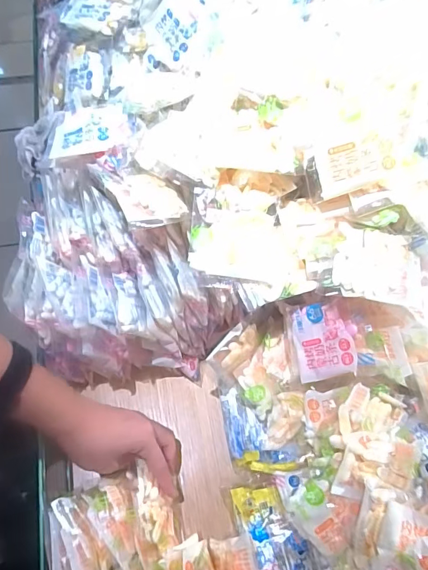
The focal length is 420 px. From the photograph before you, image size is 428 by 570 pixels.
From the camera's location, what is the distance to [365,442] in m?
0.43

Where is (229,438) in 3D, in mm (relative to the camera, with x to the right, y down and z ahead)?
(20, 198, 528)

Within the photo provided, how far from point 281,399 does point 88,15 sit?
63.9cm

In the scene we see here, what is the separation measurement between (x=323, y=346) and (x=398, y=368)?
0.257 feet

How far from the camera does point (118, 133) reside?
19.39 inches

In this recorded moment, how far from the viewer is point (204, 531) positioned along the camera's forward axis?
0.50 meters

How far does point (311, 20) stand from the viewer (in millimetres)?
430

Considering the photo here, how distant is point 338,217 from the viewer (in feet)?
1.40

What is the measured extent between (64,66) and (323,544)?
2.482 ft

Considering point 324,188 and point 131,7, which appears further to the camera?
point 131,7

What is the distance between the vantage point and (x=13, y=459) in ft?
1.65

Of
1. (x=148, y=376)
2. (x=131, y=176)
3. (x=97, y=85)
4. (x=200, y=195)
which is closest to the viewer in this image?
(x=200, y=195)

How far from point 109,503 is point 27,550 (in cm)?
14.3

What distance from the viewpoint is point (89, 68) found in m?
0.64

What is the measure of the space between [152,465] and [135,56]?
0.57 metres

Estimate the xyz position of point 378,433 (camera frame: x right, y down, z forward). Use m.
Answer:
(0.172, 0.156, 0.431)

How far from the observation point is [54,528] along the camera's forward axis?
41.6cm

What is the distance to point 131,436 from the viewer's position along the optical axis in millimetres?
434

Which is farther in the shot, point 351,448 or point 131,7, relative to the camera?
point 131,7

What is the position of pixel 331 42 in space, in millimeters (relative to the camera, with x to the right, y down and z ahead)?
(122, -251, 445)

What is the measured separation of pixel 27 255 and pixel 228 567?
41.0 centimetres

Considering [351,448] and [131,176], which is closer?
[351,448]

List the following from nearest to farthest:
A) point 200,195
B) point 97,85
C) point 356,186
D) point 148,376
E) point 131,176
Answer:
point 356,186
point 200,195
point 131,176
point 148,376
point 97,85
